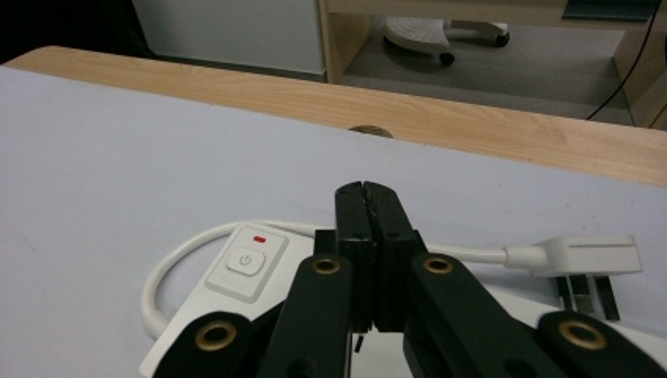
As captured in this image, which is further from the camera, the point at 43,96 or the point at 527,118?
the point at 43,96

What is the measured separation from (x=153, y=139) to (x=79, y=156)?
0.06 metres

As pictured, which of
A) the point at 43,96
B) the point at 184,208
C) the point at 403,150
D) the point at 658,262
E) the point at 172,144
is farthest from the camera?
the point at 43,96

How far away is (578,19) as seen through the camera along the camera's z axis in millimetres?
1022

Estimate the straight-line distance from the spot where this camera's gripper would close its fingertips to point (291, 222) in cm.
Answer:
10.5

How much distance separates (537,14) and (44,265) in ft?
4.27

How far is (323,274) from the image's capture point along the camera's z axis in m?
0.07

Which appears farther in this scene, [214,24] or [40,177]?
[214,24]

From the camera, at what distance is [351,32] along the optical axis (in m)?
1.60

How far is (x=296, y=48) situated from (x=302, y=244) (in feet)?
4.47

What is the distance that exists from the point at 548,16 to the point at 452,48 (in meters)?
0.73

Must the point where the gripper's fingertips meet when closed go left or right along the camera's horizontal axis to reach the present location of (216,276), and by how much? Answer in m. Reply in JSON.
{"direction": "left", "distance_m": 0.065}

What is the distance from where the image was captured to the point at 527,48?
1693 mm

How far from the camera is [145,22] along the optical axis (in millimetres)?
1524

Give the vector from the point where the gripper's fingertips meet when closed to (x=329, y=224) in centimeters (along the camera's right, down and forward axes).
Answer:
(-1.1, 1.3, 10.2)

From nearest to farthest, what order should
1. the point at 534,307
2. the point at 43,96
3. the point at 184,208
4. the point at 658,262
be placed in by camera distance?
1. the point at 534,307
2. the point at 658,262
3. the point at 184,208
4. the point at 43,96

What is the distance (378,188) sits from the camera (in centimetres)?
10.6

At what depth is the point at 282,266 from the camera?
0.17 m

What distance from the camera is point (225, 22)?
4.608 feet

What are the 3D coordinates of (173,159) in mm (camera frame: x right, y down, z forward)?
(-126, -24, 271)

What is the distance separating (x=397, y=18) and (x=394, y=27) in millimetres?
108

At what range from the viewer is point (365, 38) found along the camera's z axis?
1829mm

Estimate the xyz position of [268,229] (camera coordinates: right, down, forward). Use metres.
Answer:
(-0.034, 0.021, 0.184)

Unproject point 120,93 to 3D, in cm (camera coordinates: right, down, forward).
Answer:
(-21.9, -10.0, 35.1)

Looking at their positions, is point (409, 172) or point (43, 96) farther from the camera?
point (43, 96)

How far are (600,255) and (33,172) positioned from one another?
1.248ft

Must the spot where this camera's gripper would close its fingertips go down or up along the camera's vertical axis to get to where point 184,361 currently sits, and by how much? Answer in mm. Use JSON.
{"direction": "down", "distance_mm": 18}
